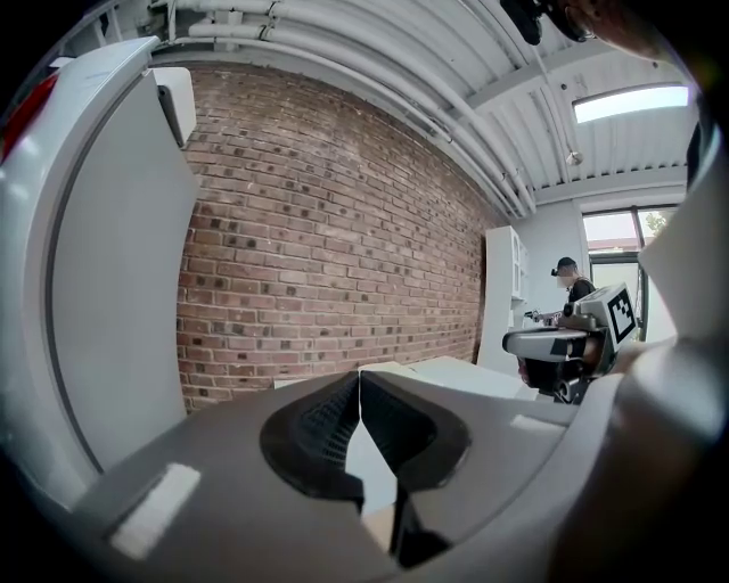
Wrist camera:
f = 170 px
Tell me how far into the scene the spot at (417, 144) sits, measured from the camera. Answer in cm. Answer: approx. 110.8 centimeters
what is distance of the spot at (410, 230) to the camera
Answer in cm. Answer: approx. 103.5 centimeters
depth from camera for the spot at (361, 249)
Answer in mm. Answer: approx. 861 millimeters
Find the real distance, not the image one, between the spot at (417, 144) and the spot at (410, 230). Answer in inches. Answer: approx. 32.1 inches
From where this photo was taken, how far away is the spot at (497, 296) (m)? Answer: approx. 1.356 meters
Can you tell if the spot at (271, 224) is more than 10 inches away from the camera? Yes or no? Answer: yes
